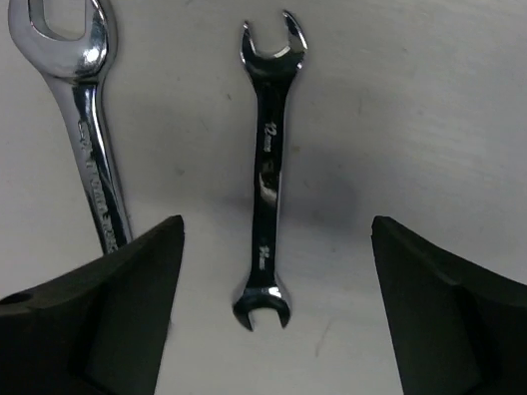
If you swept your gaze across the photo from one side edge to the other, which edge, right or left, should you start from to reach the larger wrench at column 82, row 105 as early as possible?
left
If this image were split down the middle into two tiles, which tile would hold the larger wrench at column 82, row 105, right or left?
left
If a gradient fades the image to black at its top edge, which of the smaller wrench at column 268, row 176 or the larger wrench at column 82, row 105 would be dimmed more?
the larger wrench
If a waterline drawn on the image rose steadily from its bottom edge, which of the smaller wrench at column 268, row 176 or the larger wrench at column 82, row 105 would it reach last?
the larger wrench
